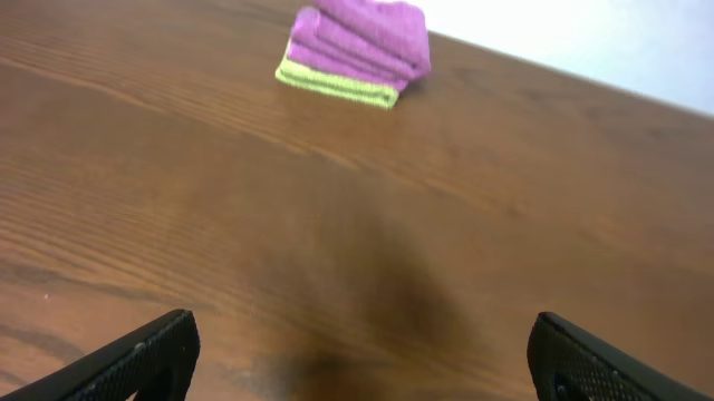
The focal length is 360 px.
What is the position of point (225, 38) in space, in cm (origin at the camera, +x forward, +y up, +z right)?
(47.8, 21.6, -17.8)

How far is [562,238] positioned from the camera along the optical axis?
37.7cm

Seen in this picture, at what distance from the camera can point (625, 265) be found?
37.1 cm

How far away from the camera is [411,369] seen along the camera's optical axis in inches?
10.76

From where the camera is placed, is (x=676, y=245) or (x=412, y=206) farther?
(x=676, y=245)

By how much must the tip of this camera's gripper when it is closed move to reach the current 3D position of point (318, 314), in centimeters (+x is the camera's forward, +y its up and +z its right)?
(19.0, -5.6, -3.1)

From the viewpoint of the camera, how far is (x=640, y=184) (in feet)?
1.495

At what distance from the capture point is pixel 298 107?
423 mm

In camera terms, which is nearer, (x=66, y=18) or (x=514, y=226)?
(x=514, y=226)

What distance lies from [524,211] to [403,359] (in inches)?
8.49

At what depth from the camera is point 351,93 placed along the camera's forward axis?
1.457 feet

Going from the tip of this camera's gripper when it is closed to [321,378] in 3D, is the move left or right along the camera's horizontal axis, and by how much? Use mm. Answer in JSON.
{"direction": "left", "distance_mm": 26}

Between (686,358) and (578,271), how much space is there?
109mm

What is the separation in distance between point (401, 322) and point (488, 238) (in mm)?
130

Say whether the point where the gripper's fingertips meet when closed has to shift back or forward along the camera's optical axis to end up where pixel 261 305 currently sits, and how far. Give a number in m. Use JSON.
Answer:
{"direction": "forward", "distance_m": 0.186}

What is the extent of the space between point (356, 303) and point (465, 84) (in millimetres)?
369

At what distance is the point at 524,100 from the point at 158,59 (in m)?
0.487

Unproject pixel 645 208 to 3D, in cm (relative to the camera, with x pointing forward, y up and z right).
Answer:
(42.8, -0.9, 34.1)

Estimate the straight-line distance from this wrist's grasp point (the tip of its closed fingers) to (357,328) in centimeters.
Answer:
20.1

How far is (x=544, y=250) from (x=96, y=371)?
1.251 ft

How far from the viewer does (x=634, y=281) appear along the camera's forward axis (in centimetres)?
36.1

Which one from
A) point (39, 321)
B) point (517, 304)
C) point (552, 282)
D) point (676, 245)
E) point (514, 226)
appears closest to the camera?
point (39, 321)

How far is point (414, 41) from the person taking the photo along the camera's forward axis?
0.412 m

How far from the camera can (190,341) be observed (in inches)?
3.66

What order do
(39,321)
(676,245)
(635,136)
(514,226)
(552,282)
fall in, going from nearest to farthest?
(39,321)
(552,282)
(514,226)
(676,245)
(635,136)

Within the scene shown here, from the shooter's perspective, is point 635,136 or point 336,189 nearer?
point 336,189

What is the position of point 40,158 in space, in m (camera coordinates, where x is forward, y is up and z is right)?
(0.322, 0.038, -0.287)
